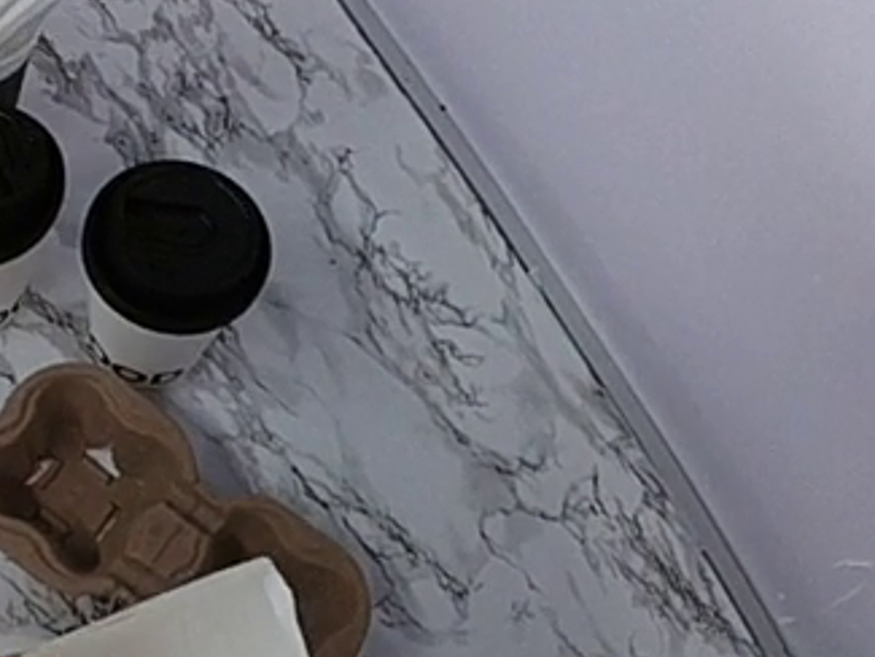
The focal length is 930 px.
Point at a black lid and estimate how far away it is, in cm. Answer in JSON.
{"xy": [173, 238], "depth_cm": 40.0}
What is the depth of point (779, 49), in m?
0.46
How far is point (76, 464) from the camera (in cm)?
46.5
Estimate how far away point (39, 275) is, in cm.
49.1
